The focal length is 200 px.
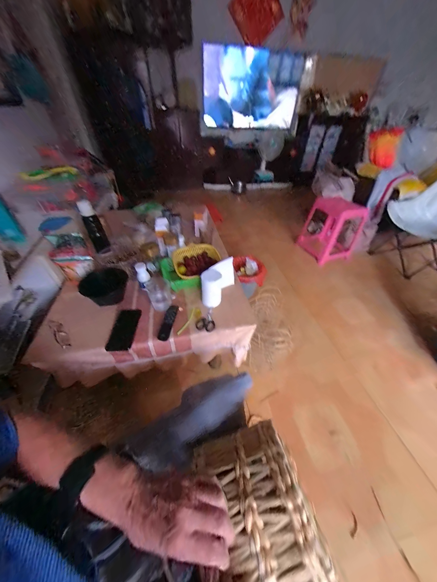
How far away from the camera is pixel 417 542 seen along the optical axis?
0.596m

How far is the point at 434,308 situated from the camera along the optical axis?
1.364m

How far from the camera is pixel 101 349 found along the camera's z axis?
24.37 inches

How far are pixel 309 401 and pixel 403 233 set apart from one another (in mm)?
1766

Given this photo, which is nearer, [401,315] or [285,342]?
[285,342]

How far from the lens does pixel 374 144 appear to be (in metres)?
2.009

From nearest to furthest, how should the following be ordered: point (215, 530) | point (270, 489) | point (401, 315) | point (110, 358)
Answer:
point (215, 530)
point (270, 489)
point (110, 358)
point (401, 315)

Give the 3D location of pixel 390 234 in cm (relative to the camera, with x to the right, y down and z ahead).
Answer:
(156.2, -51.1, 177.8)

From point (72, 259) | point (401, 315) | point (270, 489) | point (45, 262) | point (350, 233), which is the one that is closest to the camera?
point (270, 489)

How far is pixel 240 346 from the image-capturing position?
72.9 cm

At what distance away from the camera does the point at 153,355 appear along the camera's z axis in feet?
2.238

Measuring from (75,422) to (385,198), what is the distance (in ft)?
8.470

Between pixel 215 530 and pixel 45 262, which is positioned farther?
pixel 45 262

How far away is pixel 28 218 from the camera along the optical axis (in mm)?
1068

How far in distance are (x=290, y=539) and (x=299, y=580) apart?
0.043 meters

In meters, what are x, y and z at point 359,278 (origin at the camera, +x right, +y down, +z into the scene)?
(1.012, -0.088, 1.405)

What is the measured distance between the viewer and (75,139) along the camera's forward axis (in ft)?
4.913

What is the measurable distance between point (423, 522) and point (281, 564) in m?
0.728

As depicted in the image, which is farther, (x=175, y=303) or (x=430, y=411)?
(x=430, y=411)

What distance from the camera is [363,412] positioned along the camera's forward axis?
0.834 meters

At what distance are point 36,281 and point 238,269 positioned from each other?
3.439ft

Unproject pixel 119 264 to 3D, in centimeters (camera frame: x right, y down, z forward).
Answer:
(-41.4, -11.1, 82.1)

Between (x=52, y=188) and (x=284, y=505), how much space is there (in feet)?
6.277
